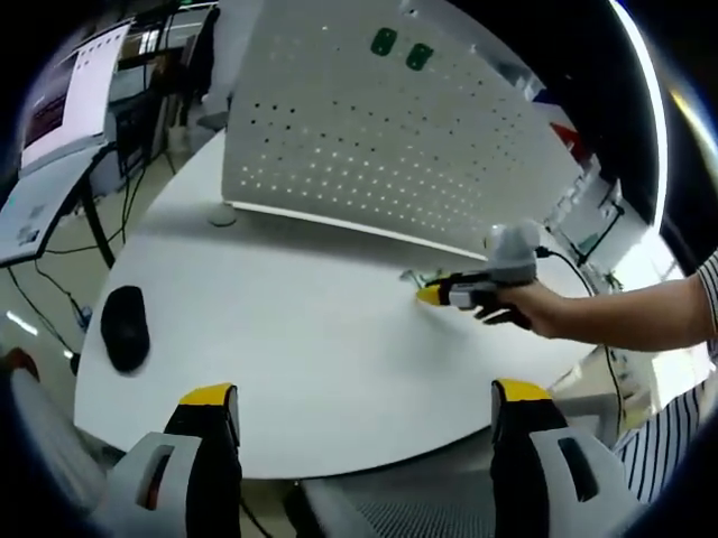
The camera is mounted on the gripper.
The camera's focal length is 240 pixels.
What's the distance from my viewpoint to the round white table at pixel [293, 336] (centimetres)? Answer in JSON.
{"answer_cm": 25.9}
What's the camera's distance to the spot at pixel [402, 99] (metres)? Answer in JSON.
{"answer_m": 0.264}
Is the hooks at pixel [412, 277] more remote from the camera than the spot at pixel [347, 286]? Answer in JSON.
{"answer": true}
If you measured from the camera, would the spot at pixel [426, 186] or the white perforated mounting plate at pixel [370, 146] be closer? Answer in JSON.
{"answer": "white perforated mounting plate at pixel [370, 146]"}
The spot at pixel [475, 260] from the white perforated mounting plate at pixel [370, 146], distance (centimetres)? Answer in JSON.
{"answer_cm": 38.8}
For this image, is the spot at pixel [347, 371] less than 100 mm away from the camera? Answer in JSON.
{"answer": false}
